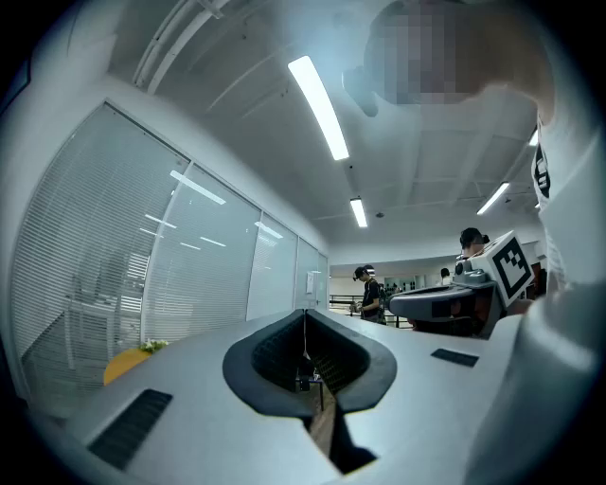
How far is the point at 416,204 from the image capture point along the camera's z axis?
12.519ft

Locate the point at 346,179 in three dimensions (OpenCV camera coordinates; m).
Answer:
(1.055, -1.547, 3.276)

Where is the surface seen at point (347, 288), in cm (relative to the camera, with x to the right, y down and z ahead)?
(202.0, 210.4, 612.1)

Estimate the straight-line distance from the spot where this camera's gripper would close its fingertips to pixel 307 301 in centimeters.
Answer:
337.5

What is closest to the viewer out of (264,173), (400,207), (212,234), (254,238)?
(212,234)

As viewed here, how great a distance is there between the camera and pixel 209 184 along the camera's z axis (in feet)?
4.63

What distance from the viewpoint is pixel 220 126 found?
1466mm

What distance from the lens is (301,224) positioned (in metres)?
3.35

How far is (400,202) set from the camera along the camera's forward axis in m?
3.81

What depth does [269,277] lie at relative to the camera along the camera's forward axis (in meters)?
2.20

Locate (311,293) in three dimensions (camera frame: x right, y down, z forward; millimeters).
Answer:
(219, 1294, 3473)

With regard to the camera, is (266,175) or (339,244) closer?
(266,175)

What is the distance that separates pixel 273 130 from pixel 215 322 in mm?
3102

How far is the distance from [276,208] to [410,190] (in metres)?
3.71

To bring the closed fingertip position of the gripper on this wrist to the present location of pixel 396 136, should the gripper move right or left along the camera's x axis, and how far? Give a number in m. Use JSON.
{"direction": "right", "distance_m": 1.839}

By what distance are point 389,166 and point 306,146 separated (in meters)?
1.99

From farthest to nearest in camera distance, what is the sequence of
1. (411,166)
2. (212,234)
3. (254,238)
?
(411,166) > (254,238) > (212,234)

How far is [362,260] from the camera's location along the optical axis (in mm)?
4598

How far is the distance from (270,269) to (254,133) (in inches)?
93.56

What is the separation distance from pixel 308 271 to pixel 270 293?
141.2cm

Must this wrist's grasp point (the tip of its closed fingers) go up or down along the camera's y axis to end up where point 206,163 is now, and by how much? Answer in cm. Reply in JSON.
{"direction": "up", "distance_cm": 97.5}

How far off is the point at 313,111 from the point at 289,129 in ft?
3.80

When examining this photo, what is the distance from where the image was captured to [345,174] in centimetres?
314.7

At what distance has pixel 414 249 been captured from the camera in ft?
13.14

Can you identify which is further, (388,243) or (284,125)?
(388,243)

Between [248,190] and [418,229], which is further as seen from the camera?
[418,229]

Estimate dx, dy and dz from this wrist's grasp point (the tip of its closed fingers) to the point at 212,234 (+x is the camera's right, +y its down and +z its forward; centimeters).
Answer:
(-102.2, -13.8, 132.8)
